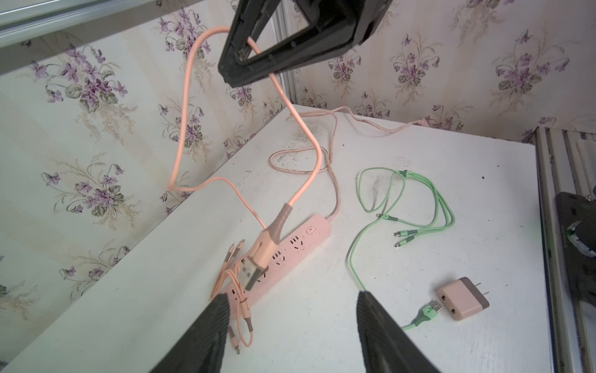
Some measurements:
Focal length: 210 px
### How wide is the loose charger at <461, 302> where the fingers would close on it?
2.0 in

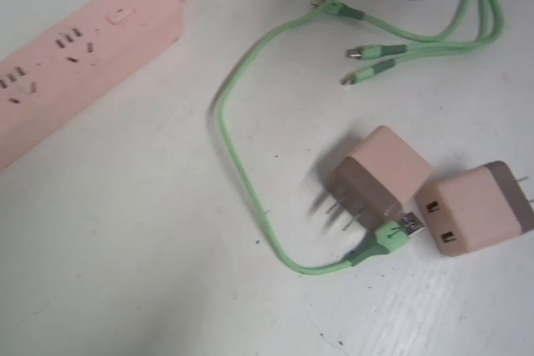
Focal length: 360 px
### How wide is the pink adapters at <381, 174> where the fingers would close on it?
2.0 in

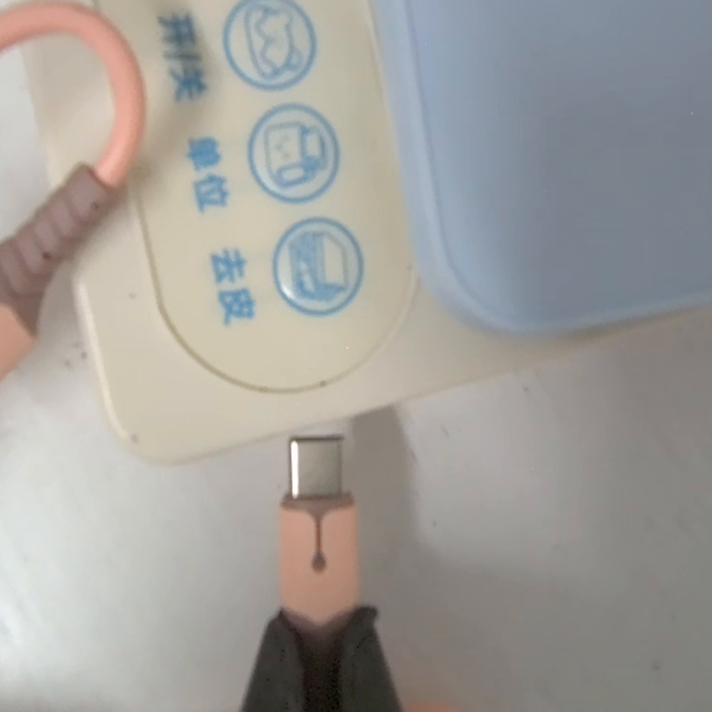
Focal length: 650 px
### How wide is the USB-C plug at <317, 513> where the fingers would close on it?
0.4 in

